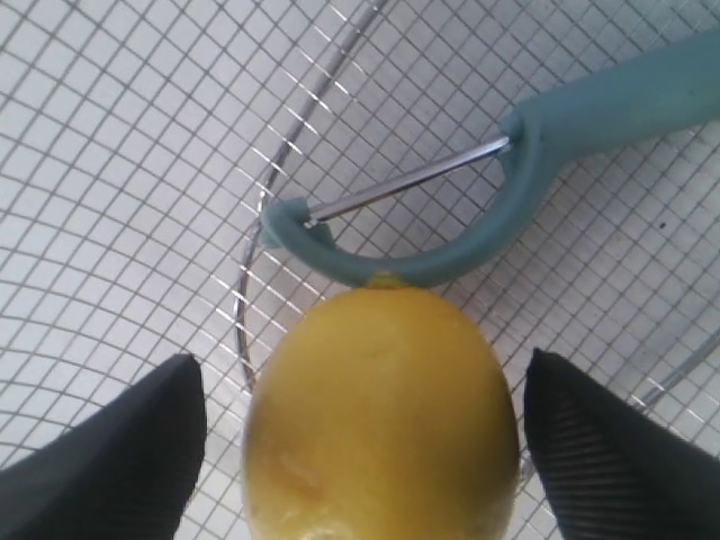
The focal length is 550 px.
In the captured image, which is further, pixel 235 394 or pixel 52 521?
pixel 235 394

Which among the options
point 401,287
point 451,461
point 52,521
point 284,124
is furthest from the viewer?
point 284,124

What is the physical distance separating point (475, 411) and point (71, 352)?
0.116 m

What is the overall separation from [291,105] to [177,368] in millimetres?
69

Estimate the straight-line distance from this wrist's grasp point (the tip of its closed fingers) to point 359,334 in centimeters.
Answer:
2.4

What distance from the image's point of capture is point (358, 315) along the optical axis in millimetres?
105

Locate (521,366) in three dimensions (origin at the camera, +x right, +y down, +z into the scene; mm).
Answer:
(44, 33, 151)

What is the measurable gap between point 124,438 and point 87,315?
0.076 meters

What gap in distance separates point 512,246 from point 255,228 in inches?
2.66

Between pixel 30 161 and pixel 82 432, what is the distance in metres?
0.083

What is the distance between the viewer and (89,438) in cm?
8.3

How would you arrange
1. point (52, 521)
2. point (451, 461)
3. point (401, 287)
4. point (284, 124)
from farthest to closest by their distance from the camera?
point (284, 124) → point (401, 287) → point (451, 461) → point (52, 521)

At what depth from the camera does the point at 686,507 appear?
2.58 inches

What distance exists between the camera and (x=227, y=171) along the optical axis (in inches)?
5.51

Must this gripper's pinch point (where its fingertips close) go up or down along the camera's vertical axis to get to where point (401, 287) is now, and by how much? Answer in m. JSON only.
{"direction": "up", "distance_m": 0.023}

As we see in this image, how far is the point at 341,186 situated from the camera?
0.142 metres

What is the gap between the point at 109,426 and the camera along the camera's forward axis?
0.282 feet

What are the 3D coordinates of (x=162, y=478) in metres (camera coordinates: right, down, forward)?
(-0.034, 0.041, 0.097)

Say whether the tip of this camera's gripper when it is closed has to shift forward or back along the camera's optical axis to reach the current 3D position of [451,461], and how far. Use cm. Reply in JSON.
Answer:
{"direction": "back", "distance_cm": 2.7}

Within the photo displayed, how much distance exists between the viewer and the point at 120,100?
0.434ft

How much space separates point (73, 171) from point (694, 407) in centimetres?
17.6

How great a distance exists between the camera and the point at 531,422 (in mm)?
117

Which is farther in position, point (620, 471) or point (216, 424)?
point (216, 424)

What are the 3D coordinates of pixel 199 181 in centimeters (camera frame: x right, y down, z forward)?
(-4.0, -1.6, 14.0)

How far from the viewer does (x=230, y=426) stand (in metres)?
0.149

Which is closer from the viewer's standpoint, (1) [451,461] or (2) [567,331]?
(1) [451,461]

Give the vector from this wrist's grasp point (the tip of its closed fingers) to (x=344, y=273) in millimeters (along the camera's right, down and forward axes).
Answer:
(-5, -25, 10)
